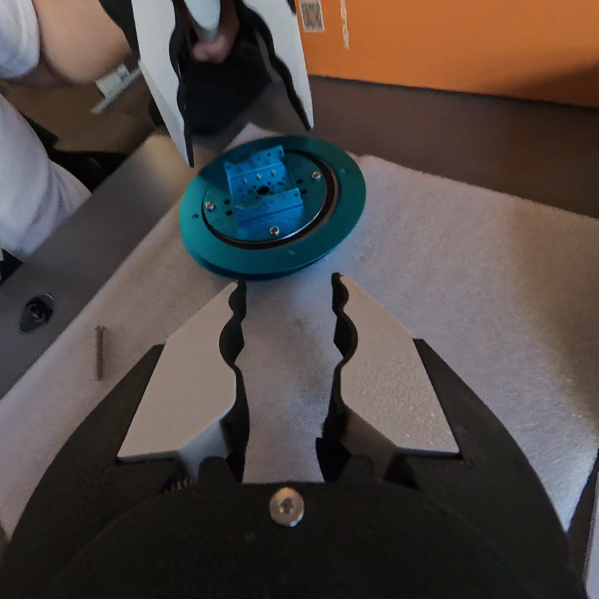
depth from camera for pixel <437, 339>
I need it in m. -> 0.146 m
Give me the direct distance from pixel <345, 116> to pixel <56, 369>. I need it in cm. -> 28.2 cm
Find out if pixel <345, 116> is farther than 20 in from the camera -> no
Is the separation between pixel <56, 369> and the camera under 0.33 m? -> yes
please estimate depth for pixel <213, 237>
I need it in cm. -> 17.5 cm
